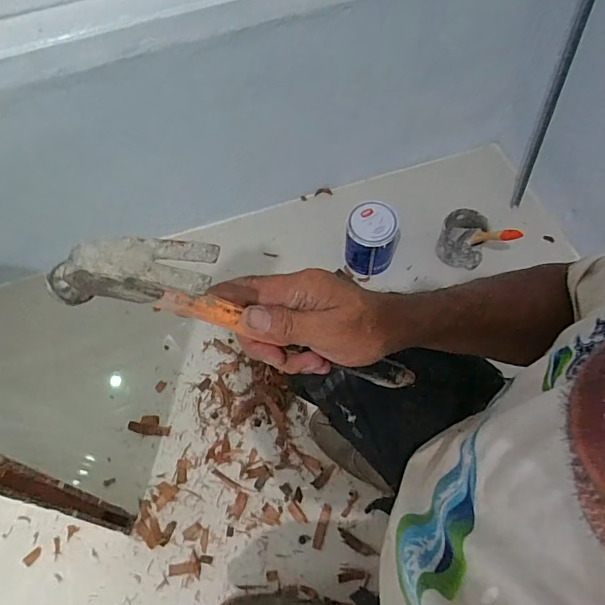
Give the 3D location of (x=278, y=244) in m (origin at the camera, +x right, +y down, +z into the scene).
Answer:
(-0.058, -0.142, 1.115)

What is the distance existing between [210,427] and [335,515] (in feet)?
0.955

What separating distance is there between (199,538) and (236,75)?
84.5 centimetres

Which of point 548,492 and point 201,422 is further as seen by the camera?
point 201,422

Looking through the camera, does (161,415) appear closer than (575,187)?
Yes

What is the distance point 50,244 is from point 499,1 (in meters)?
1.070

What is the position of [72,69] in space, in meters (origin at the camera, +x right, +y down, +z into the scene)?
(-0.352, -0.357, 0.696)

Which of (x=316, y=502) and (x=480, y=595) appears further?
(x=316, y=502)

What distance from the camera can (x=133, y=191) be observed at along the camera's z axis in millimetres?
998

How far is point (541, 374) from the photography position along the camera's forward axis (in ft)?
0.993

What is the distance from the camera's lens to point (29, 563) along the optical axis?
81.2 cm

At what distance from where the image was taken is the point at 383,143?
1142 mm

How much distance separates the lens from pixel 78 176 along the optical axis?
0.896 m

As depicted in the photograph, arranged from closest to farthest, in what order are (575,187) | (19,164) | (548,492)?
(548,492) → (19,164) → (575,187)

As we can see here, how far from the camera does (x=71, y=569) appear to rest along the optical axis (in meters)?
0.808

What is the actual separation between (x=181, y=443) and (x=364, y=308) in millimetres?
686

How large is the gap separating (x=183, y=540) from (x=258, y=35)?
88.4 centimetres

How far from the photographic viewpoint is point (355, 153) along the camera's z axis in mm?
1143

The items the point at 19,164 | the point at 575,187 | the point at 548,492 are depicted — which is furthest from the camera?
the point at 575,187

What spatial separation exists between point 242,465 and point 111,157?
656 millimetres

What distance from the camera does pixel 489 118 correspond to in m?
1.176

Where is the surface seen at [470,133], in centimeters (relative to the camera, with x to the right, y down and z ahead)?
(44.0, -44.1, 119.0)

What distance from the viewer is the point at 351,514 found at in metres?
0.822
